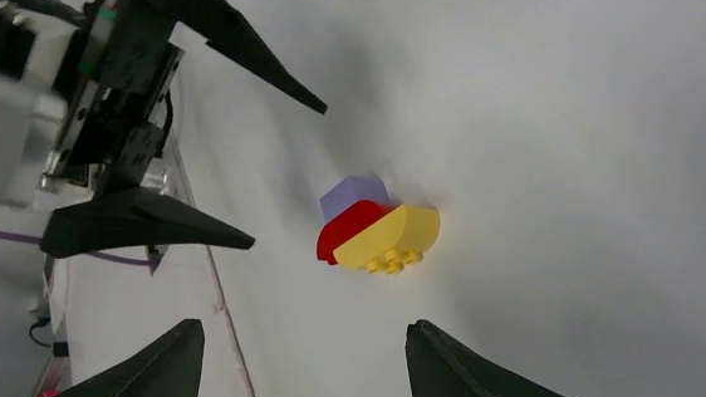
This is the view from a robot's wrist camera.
Query: With a tolerance of 3.7cm, is the gripper pointed at the lilac brick at pixel (352,190)?
(a) No
(b) Yes
Result: (a)
Query: gripper pushed 40cm where it points... still short of the lilac brick at pixel (352,190)?
(a) No
(b) Yes
Result: (a)
